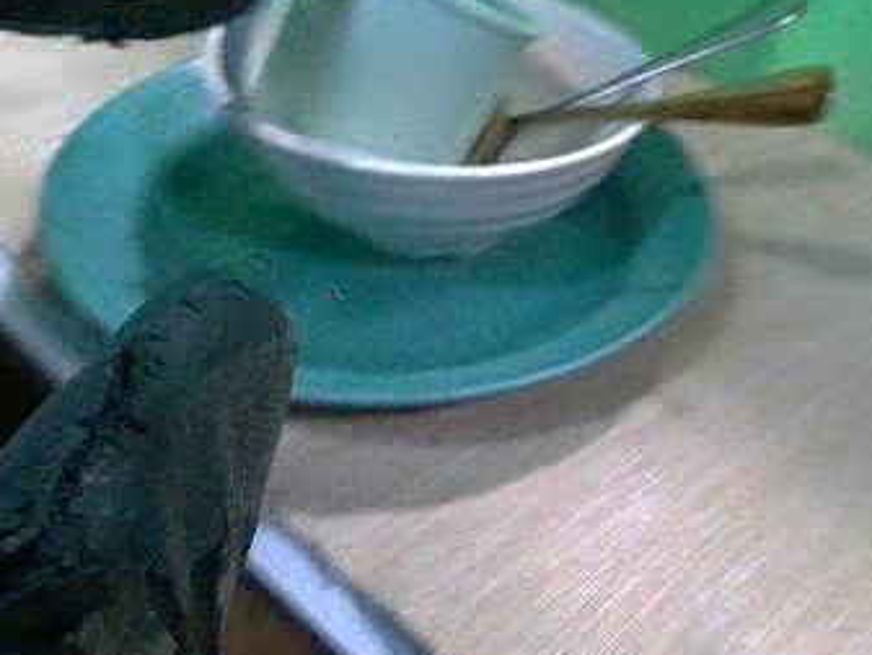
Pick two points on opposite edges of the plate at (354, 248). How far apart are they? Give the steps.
Actual size ≈ 20.6 cm
Endpoints: (43, 203), (688, 297)
Size in the image = sqrt((688 - 43)^2 + (297 - 203)^2) = 652 px
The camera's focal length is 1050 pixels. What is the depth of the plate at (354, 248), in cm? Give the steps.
Depth = focal length * actual size / size in the image = 1050 * 20.6 / 652 = 33.2 cm
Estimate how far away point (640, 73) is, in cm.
35.8
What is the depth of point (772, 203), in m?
0.420
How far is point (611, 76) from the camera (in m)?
0.390
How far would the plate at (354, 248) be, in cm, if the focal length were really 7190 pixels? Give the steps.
Depth = focal length * actual size / size in the image = 7190 * 20.6 / 652 = 227.2 cm
